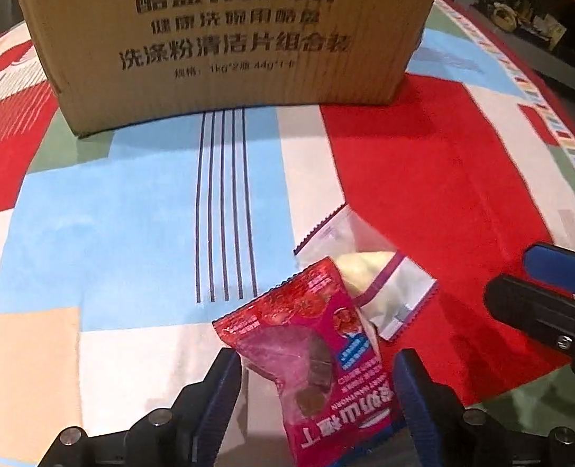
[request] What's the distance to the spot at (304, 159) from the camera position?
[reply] Roughly 19.1 cm
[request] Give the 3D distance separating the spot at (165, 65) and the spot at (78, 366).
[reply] Roughly 16.7 cm
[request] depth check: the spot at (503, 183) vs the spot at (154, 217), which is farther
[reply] The spot at (503, 183)
